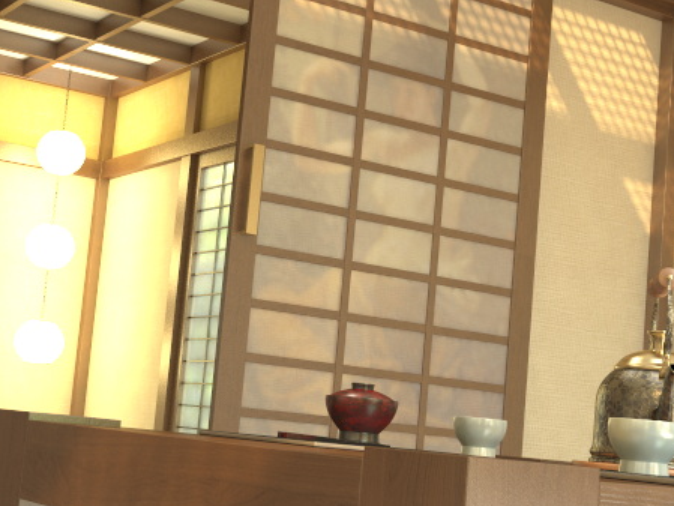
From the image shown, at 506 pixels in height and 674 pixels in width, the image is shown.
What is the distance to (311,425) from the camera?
14.8ft

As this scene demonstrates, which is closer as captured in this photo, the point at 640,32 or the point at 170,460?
the point at 170,460

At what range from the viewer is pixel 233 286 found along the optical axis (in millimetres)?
4356

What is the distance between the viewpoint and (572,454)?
208 inches

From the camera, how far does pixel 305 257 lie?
453cm

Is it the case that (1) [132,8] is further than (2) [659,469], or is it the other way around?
(1) [132,8]

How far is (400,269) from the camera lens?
4752mm

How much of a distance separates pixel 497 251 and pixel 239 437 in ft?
11.0

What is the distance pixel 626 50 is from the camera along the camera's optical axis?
18.4 feet

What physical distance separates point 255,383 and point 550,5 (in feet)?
6.43

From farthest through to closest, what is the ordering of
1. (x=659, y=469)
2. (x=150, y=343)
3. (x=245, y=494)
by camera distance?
(x=150, y=343) → (x=659, y=469) → (x=245, y=494)

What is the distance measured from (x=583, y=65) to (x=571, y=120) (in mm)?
243

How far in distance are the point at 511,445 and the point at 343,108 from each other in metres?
1.40

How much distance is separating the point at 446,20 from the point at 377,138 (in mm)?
564

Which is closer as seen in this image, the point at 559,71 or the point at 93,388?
the point at 559,71

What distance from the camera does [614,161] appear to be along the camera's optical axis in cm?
552

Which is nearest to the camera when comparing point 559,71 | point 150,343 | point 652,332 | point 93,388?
point 652,332

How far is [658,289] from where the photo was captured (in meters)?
1.95

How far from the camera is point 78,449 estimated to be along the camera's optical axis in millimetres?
1529

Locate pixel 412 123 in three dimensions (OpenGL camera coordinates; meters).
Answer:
(0.27, 0.46, -4.82)

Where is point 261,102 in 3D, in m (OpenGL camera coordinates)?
(-0.25, 0.50, -4.46)

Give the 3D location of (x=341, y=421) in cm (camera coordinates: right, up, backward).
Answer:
(1, -23, -179)

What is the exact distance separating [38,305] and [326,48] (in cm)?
619
